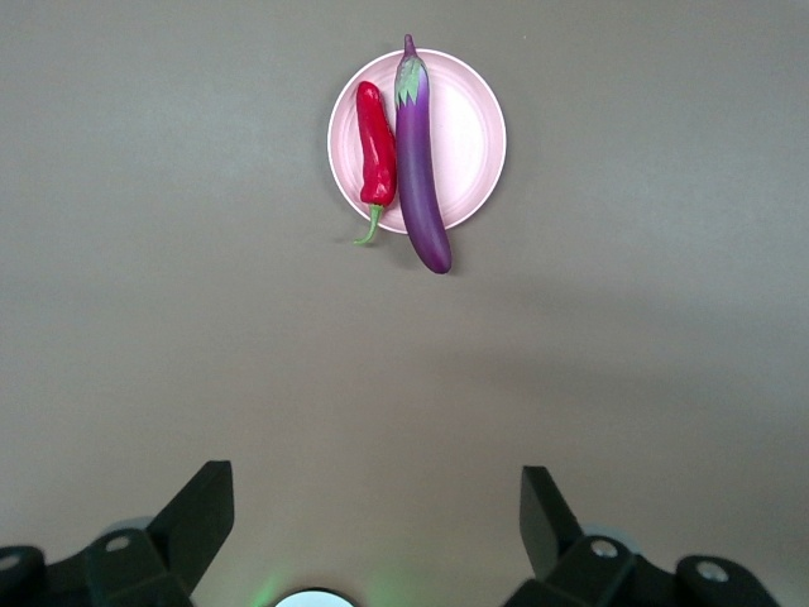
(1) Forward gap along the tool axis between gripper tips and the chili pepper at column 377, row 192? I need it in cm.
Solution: 39.8 centimetres
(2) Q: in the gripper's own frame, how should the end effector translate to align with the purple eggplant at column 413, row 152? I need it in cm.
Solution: right 1.5 centimetres / up 19.5 centimetres
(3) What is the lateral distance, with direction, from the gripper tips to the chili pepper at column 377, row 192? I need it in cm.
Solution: left 2.5 centimetres
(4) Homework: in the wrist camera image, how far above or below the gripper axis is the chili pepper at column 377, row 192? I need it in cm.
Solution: up 15.7 centimetres
